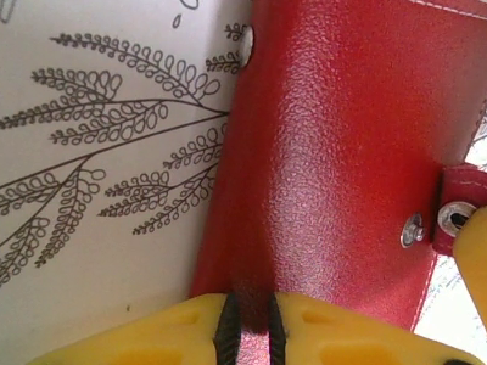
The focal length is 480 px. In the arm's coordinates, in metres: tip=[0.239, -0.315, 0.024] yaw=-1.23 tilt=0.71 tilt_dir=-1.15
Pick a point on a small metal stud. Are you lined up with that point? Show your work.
Small metal stud: at (246, 40)
Where the gripper would land if it went straight down: (250, 312)
Offset right in the picture ≈ 0.006 m
Offset up in the picture ≈ 0.052 m
Picture right, in the arm's axes = (cos(yaw), sin(yaw)) = (cos(-1.23), sin(-1.23)) = (0.334, -0.942)
Picture up, in the arm's axes = (-sin(yaw), cos(yaw)) = (0.942, 0.334)
Move = offset right · picture right + offset up · picture up = 0.006 · (0.334, -0.942) + 0.052 · (0.942, 0.334) = (0.051, 0.012) m
New position = tip + move = (0.239, -0.315) + (0.051, 0.012) = (0.290, -0.303) m
Length of the move = √(0.051² + 0.012²) = 0.052 m
Lined up (within 0.02 m)? 0.052 ≥ 0.02, so no
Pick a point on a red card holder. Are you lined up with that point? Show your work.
Red card holder: at (365, 83)
Where the gripper would land if it went straight down: (250, 312)
Offset right in the picture ≈ 0.024 m
Offset up in the picture ≈ 0.044 m
Picture right, in the arm's axes = (cos(yaw), sin(yaw)) = (cos(-1.23), sin(-1.23)) = (0.334, -0.942)
Picture up, in the arm's axes = (-sin(yaw), cos(yaw)) = (0.942, 0.334)
Move = offset right · picture right + offset up · picture up = 0.024 · (0.334, -0.942) + 0.044 · (0.942, 0.334) = (0.049, -0.008) m
New position = tip + move = (0.239, -0.315) + (0.049, -0.008) = (0.288, -0.323) m
Length of the move = √(0.049² + (-0.008)²) = 0.050 m
Lined up (within 0.02 m)? 0.050 ≥ 0.02, so no
